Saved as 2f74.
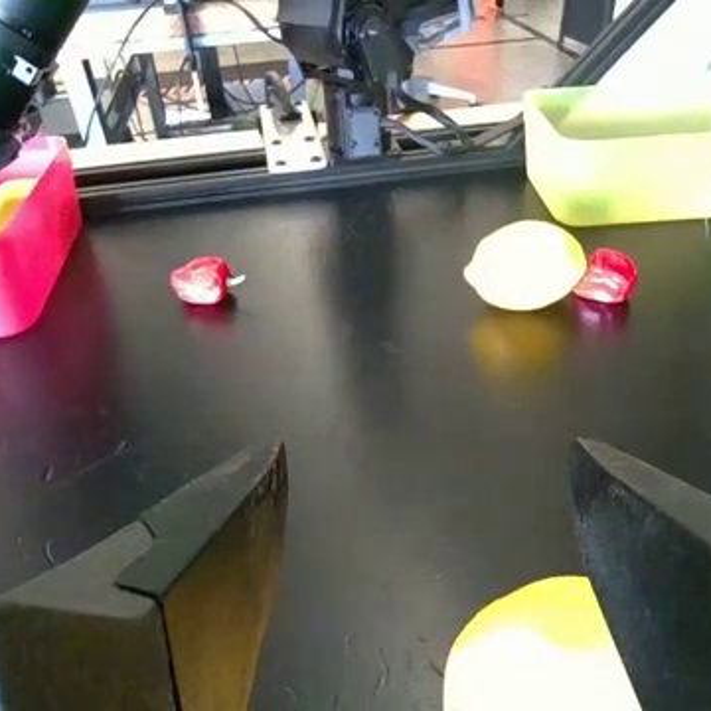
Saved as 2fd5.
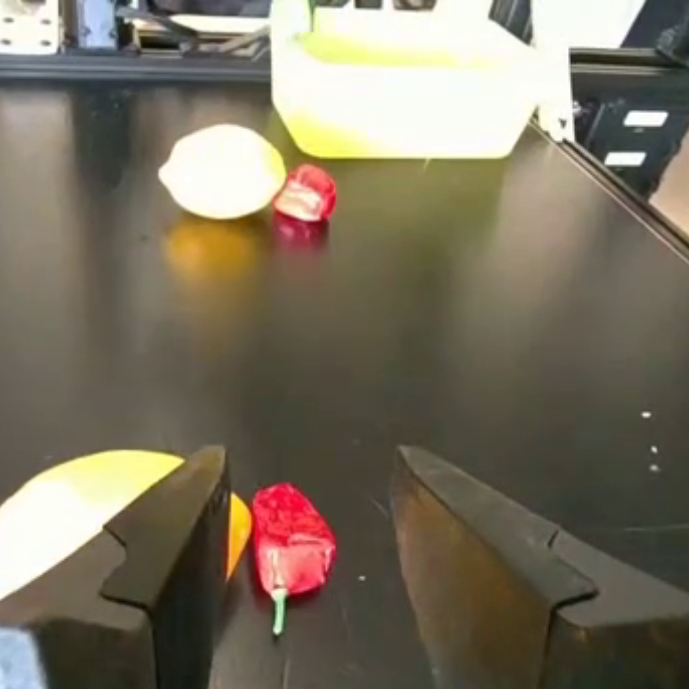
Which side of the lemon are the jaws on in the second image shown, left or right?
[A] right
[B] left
A
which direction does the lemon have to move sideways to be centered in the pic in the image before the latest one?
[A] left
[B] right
A
